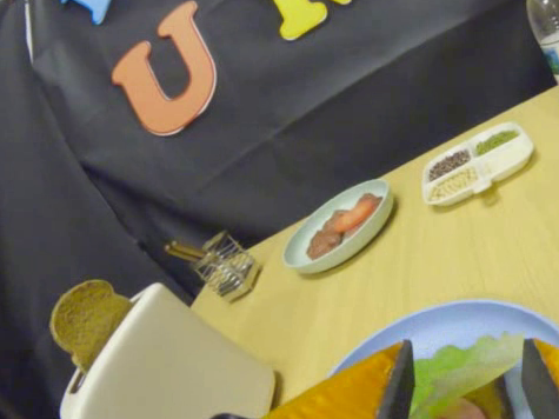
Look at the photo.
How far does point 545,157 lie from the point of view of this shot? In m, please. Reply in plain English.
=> The distance from the camera to point 545,157 is 0.362 meters.
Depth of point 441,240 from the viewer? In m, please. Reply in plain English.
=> From where the picture was taken, point 441,240 is about 0.384 meters away.
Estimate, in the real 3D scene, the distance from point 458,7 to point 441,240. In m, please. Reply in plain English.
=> The vector from point 458,7 to point 441,240 has a length of 0.581 meters.
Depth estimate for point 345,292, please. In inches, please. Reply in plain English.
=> Looking through the camera, point 345,292 is about 17.2 inches away.
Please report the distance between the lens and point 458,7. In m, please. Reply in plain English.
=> Point 458,7 appears at a camera distance of 0.607 meters.
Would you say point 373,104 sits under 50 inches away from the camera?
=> Yes.
